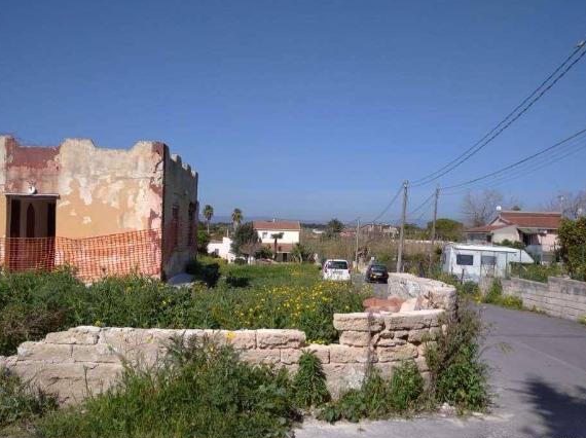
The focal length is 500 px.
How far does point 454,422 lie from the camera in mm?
5603

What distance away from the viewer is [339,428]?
17.4 ft

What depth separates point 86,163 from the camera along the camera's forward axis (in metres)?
11.9

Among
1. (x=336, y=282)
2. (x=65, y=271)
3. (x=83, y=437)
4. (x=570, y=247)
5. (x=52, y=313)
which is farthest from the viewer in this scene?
(x=570, y=247)

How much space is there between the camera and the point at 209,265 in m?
19.9

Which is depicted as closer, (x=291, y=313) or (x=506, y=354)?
(x=291, y=313)

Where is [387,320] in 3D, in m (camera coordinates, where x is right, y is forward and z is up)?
(1.09, 5.84, -1.18)

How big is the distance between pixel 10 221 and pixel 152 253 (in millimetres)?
3863

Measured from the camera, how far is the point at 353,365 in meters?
5.76

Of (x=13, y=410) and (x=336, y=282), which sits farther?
(x=336, y=282)

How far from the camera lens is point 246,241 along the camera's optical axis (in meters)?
61.0

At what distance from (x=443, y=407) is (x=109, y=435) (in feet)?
12.2

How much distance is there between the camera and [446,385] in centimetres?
596

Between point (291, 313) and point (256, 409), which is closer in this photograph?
point (256, 409)

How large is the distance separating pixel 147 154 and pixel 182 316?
6240 mm

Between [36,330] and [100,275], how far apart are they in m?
5.79

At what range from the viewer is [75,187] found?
39.1 feet

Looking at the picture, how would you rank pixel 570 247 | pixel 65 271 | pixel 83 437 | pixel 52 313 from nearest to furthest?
1. pixel 83 437
2. pixel 52 313
3. pixel 65 271
4. pixel 570 247

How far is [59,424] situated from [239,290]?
187 inches

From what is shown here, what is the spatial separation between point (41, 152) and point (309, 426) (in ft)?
31.9

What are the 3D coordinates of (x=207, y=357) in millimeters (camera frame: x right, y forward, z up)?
(-936, 5468, -1510)

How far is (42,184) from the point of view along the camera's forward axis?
11842 mm

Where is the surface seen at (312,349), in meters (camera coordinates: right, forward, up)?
(0.22, 5.75, -1.49)
